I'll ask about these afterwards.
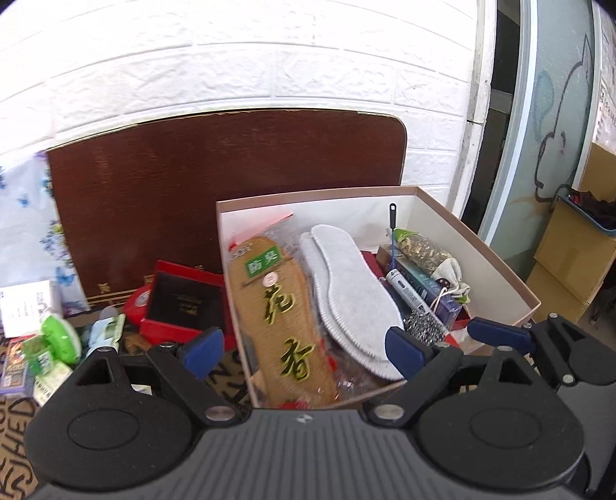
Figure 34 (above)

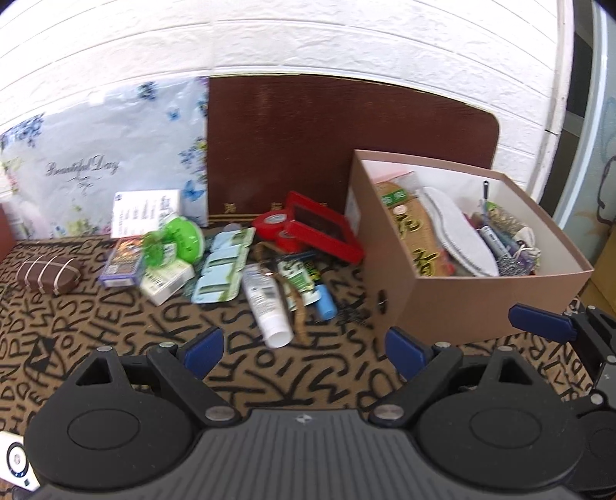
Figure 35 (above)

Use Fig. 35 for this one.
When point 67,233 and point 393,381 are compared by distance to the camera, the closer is point 393,381.
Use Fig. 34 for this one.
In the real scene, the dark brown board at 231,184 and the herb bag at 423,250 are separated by 0.247 m, point to point.
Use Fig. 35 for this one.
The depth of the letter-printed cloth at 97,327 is 0.274 m.
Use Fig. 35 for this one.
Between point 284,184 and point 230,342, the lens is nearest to point 230,342.
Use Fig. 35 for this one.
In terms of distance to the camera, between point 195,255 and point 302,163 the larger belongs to point 302,163.
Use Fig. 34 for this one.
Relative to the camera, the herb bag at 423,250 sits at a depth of 0.331 m.
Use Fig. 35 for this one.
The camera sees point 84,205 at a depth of 0.397 m.
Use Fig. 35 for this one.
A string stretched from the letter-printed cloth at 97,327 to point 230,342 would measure 0.174 m.
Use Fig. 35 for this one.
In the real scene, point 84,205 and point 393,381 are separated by 0.549 m, point to point.
